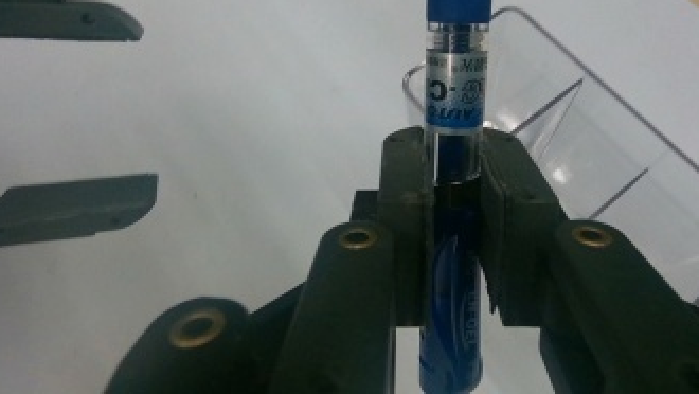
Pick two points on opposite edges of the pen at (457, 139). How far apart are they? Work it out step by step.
Actual span ≈ 1.1 cm
Opposite edges: (426, 138), (479, 140)
Apparent span = √((479 − 426)² + (140 − 138)²) = 53 px
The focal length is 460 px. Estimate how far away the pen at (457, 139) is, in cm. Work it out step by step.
Distance from the camera = focal length × actual span / apparent span = 460 × 1.1 / 53 = 9.5 cm
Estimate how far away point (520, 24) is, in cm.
31.1
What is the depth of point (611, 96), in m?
0.285
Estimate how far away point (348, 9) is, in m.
0.324
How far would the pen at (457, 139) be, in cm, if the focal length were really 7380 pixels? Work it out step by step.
Distance from the camera = focal length × actual span / apparent span = 7380 × 1.1 / 53 = 153.2 cm
